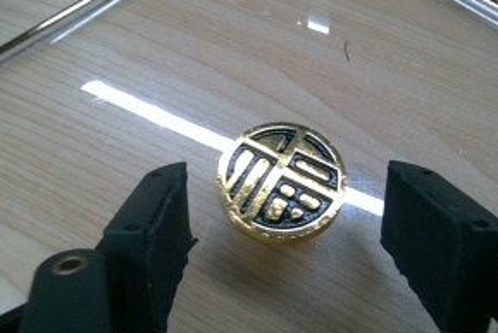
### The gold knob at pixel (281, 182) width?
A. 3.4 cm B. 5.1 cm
A. 3.4 cm

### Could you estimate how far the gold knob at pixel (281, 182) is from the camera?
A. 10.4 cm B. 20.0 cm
A. 10.4 cm

